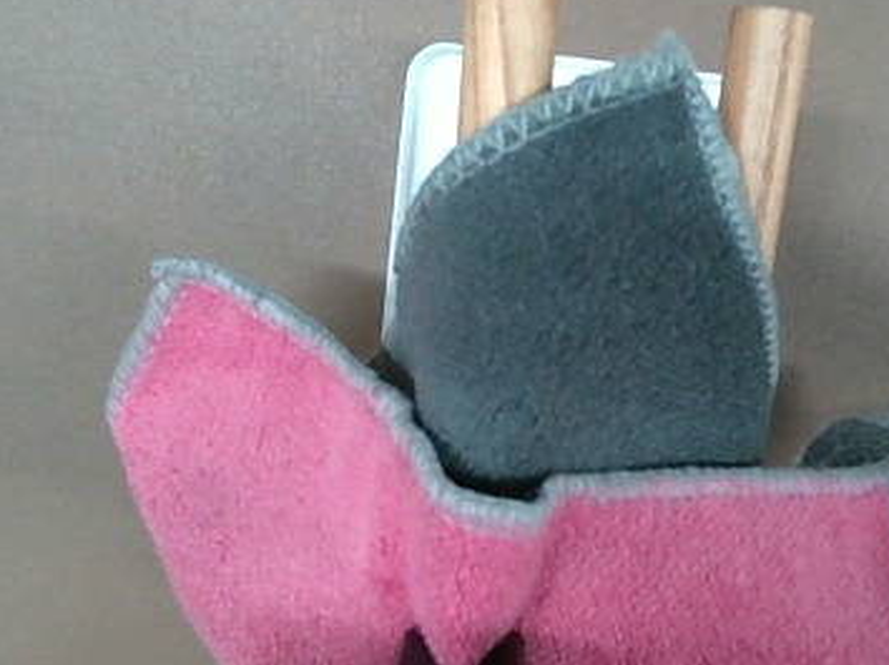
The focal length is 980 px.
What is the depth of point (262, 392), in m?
0.187
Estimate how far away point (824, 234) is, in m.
0.283
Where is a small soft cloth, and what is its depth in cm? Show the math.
Pixel: (583, 319)
Edges: (388, 347), (756, 238)
Size in pixels = sqrt((756 - 388)^2 + (347 - 238)^2) = 384 px
True size: about 6.5 cm
Distance from the camera = focal length * true size / size in pixels = 980 * 6.5 / 384 = 16.6 cm
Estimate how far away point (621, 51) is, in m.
0.275
